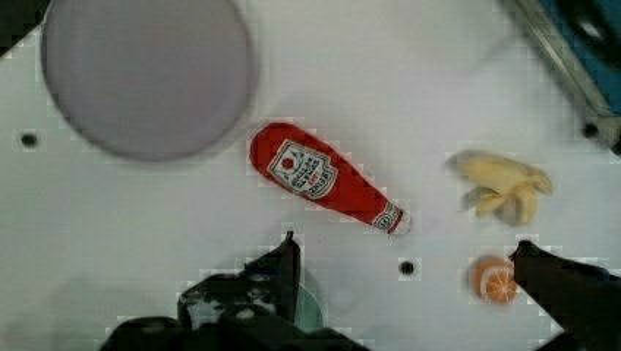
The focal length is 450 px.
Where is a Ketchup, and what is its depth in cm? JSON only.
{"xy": [293, 158], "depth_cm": 51.4}
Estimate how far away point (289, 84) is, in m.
0.553
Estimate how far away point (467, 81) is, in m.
0.567
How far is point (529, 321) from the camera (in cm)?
54.7
